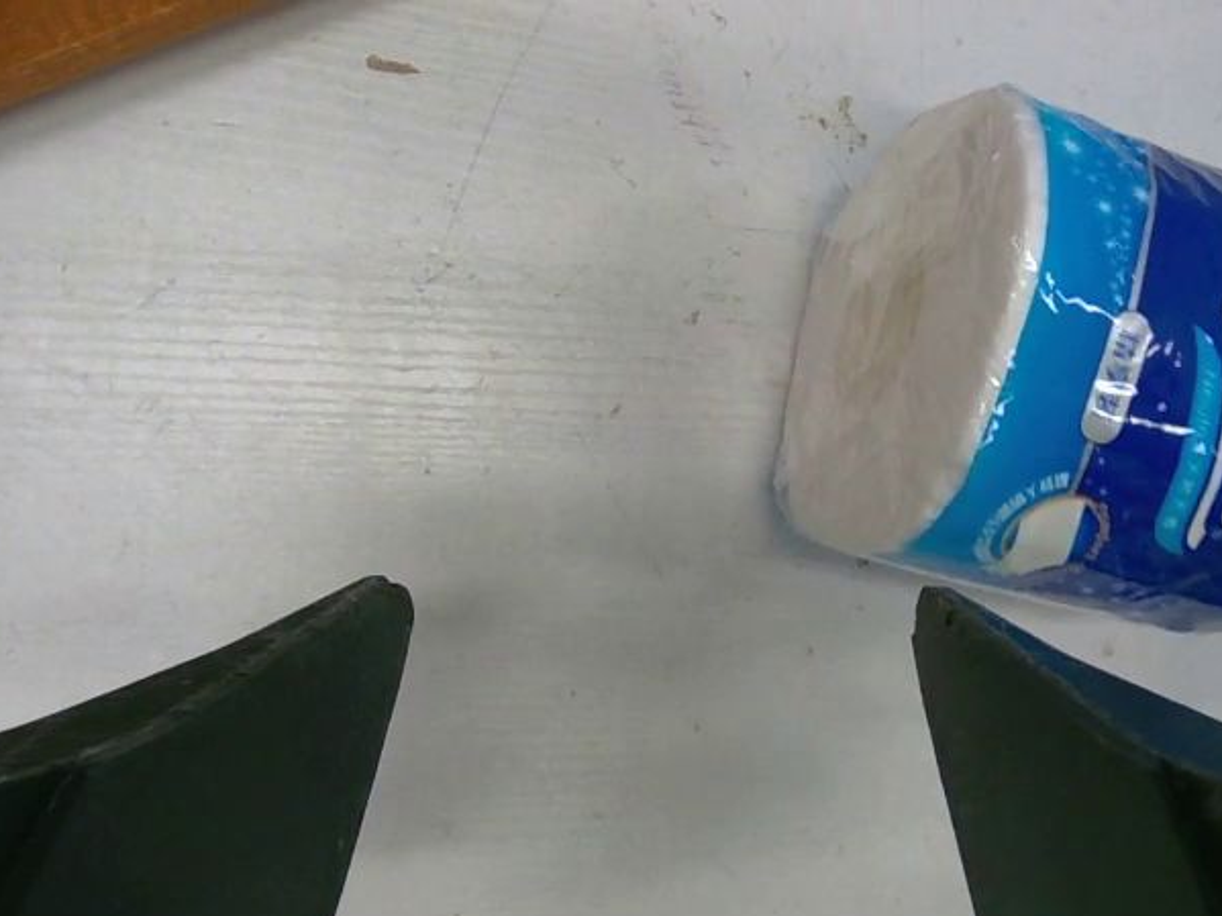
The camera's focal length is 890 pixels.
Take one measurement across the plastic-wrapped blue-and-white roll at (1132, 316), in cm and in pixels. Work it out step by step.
Physical size ≈ 9.5 cm
Edge pixels: (1040, 594), (1185, 159)
Size in the image = √((1185 − 1040)² + (594 − 159)²) = 459 px
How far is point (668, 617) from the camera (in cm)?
24.8
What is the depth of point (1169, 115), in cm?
28.6
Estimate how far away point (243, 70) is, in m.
0.214
